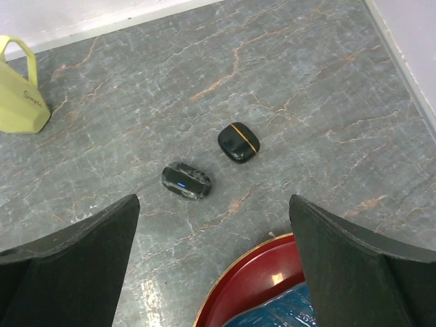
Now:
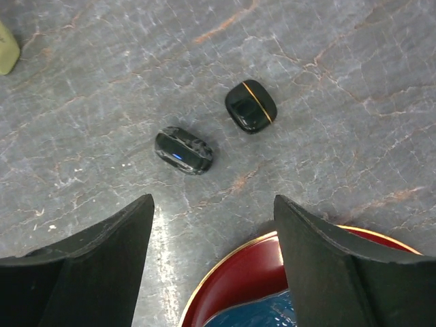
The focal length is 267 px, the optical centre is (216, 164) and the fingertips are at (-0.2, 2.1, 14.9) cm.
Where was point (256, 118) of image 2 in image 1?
[244, 149]
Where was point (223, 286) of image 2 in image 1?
[228, 298]
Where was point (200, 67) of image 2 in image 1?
[196, 117]
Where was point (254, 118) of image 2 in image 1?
[242, 150]
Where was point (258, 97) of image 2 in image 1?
[244, 134]
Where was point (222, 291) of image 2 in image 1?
[227, 304]
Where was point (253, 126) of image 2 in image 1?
[242, 156]
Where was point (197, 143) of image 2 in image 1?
[197, 173]
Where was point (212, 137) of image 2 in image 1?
[209, 170]
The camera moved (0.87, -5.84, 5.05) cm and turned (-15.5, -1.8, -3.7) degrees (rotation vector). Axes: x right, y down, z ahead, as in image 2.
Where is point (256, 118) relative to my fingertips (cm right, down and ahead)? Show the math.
Same point in image 1: (244, 149)
Lens distortion: small
Without the rotation = (244, 149) rotated by (15.5, 1.8, 3.7) degrees = (258, 76)
Parallax in y = 76 - 118 = -42 px
Pixels from centre = 76 - 164 = -88 px
Depth = (focal length × move down - pixels from centre × move ahead) / parallax = (267 × (-5.84) - (-88) × 5.05) / (-42) = (-1559.28 - (-444.4)) / (-42) = -1114.88 / (-42) = 26.5 cm
Right of the camera = (x - centre x) × depth / focal length = (256 - 216) × 26.5 / 267 = 4.0 cm
Down from the camera = (y - centre y) × depth / focal length = (118 - 164) × 26.5 / 267 = -4.6 cm
Offset = (right, down, depth) - fingertips = (4.0, -4.6, 26.5) - (-0.2, 2.1, 14.9) = (4.2, -6.7, 11.6) cm
Would closing now pinch that exact spot? no
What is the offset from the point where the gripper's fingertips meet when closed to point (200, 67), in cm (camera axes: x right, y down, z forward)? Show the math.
Same point in image 1: (196, 117)
Lens distortion: small
Without the rotation = (196, 117) rotated by (15.5, 1.8, 3.7) degrees = (209, 36)
Parallax in y = 36 - 67 = -31 px
Pixels from centre = 36 - 164 = -128 px
Depth = (focal length × move down - pixels from centre × move ahead) / parallax = (267 × (-5.84) - (-128) × 5.05) / (-31) = (-1559.28 - (-646.4)) / (-31) = -912.88 / (-31) = 29.4 cm
Right of the camera = (x - centre x) × depth / focal length = (200 - 216) × 29.4 / 267 = -1.8 cm
Down from the camera = (y - centre y) × depth / focal length = (67 - 164) × 29.4 / 267 = -10.7 cm
Offset = (right, down, depth) - fingertips = (-1.8, -10.7, 29.4) - (-0.2, 2.1, 14.9) = (-1.6, -12.8, 14.5) cm
Would closing now pinch that exact spot? no
